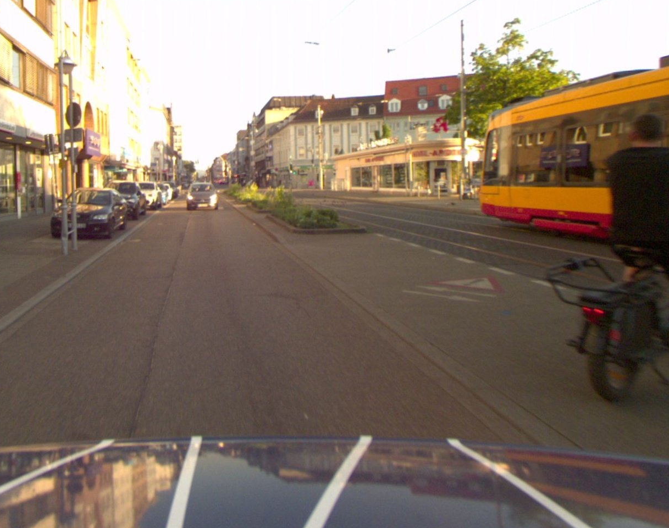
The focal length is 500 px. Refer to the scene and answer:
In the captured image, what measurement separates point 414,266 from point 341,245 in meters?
2.77

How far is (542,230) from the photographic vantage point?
45.3ft

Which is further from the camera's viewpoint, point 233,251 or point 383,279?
point 233,251

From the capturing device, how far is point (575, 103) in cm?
1196

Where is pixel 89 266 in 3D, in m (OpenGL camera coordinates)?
(-4.87, -0.14, -9.26)

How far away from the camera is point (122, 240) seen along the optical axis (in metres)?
13.5

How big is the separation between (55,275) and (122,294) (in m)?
2.14

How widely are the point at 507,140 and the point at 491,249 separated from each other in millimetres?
5038

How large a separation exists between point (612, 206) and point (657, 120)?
7.64m

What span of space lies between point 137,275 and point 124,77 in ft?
141

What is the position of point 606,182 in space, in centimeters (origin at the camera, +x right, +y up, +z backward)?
(178, 60, -404)

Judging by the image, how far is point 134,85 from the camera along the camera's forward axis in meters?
50.9

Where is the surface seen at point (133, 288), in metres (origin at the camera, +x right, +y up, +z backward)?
(-3.16, -0.43, -7.52)

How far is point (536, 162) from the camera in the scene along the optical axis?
45.1 feet

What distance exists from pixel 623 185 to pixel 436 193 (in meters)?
36.0

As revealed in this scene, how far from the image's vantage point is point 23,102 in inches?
634

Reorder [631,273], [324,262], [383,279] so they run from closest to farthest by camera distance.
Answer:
[631,273]
[383,279]
[324,262]

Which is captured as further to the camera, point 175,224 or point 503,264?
point 175,224

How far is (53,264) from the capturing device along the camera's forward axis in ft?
29.9

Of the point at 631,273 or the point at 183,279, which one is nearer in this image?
the point at 631,273

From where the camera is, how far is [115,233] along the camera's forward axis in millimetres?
14930

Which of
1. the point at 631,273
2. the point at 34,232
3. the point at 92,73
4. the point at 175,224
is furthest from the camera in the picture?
the point at 92,73

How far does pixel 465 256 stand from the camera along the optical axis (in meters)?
10.5
